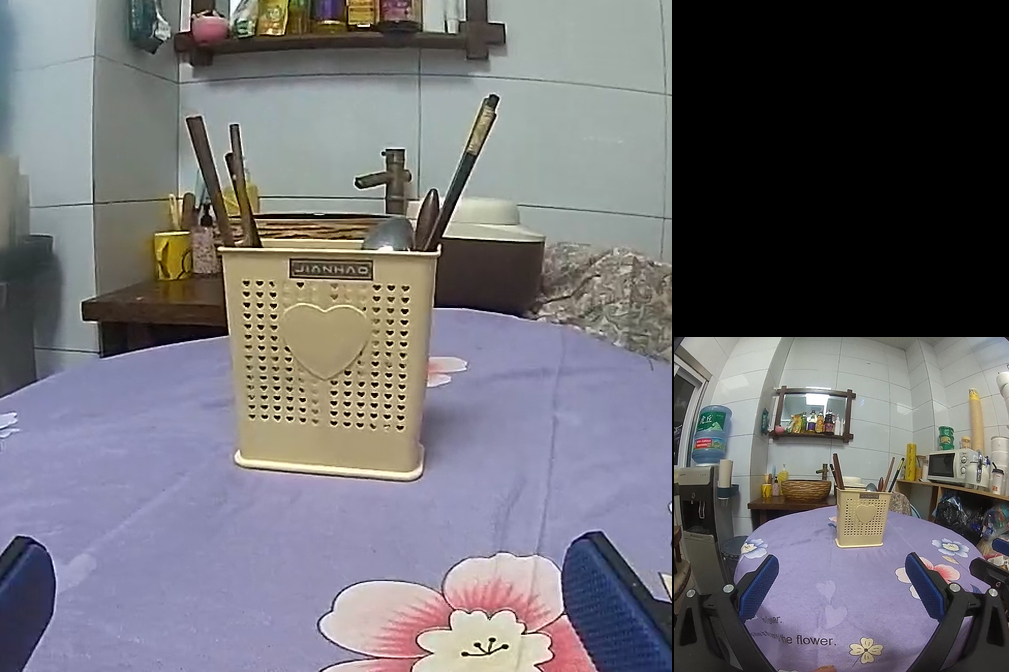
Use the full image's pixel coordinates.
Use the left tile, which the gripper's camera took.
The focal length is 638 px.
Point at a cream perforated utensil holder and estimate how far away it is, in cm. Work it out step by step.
Pixel: (331, 365)
Edges: (232, 350), (426, 364)
Size in the image = √((426 - 232)² + (364 - 350)²) = 195 px
Actual size ≈ 12.8 cm
Distance from the camera = focal length × actual size / size in the image = 638 × 12.8 / 195 = 41.9 cm
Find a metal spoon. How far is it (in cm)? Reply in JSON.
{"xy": [390, 230], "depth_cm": 44.6}
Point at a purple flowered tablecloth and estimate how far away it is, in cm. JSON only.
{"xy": [306, 571], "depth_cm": 32.0}
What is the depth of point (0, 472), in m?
0.417
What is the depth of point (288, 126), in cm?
143.6
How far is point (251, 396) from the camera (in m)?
0.432
